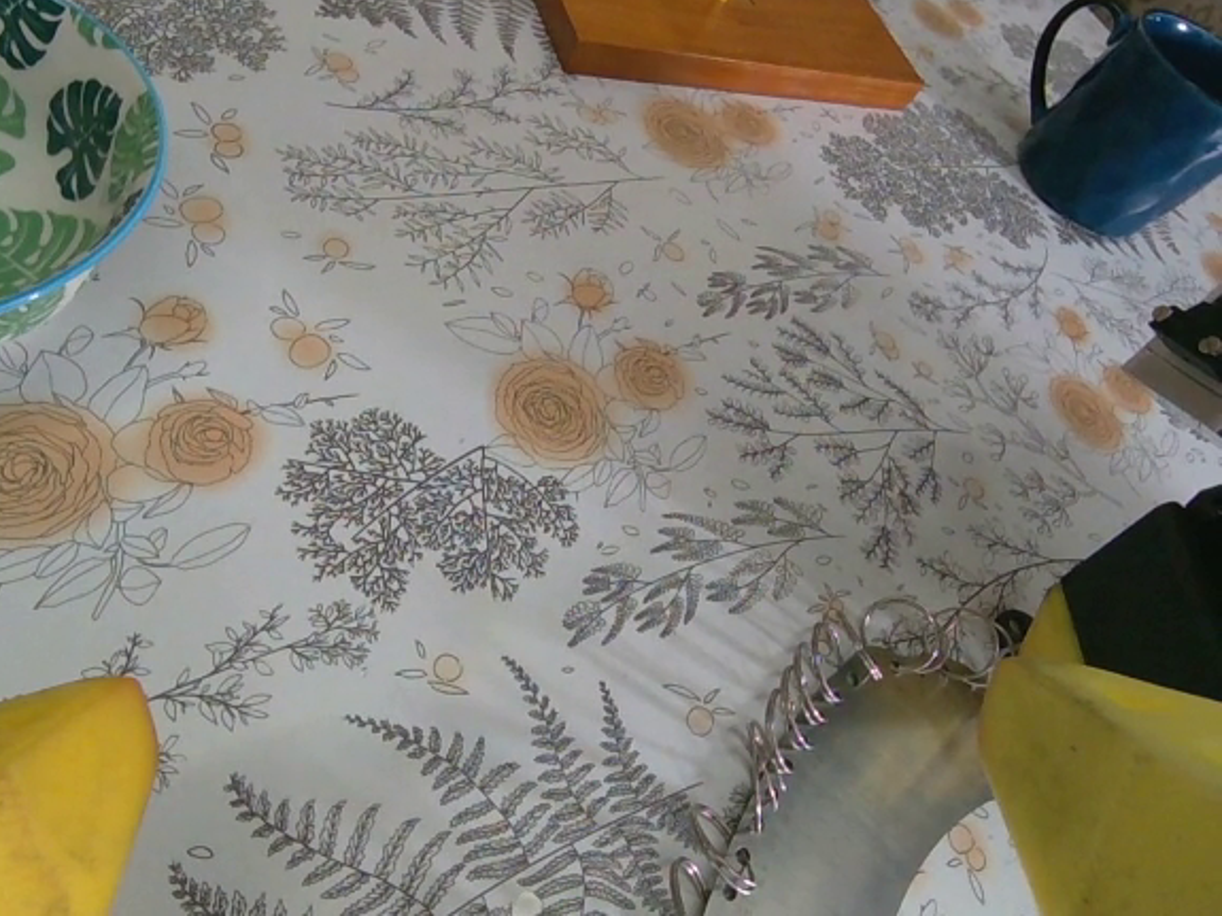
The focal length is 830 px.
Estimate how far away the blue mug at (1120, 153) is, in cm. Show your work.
Actual size ≈ 11.0 cm
Edges: (1107, 234), (1144, 14)
Size in pixels = √((1144 - 1107)² + (234 - 14)²) = 223 px
Depth = focal length × actual size / size in pixels = 830 × 11.0 / 223 = 40.9 cm
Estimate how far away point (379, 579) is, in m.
0.221
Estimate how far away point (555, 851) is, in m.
0.201
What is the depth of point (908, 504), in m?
0.302
